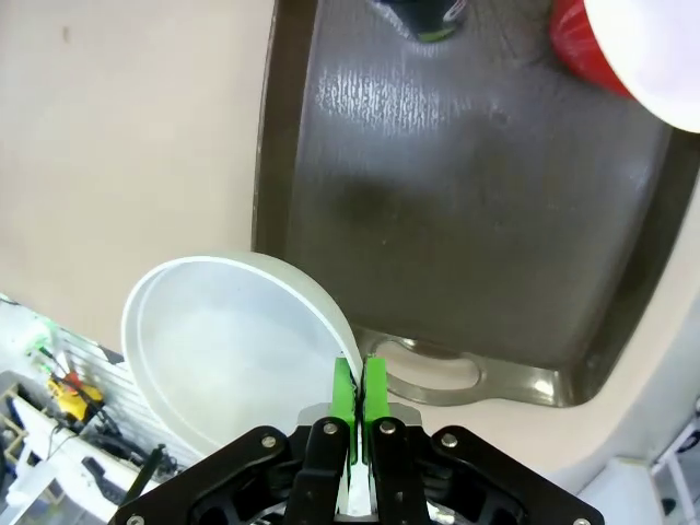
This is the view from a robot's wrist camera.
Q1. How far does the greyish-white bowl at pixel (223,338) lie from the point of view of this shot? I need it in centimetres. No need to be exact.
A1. 18 cm

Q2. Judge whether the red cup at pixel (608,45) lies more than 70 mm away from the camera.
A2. yes

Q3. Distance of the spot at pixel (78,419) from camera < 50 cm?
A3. no

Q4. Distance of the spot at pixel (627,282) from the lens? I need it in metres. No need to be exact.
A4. 0.25 m

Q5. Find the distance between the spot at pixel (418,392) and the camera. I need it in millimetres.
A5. 295 mm

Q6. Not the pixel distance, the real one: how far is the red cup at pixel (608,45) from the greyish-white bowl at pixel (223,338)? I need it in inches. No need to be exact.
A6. 8 in

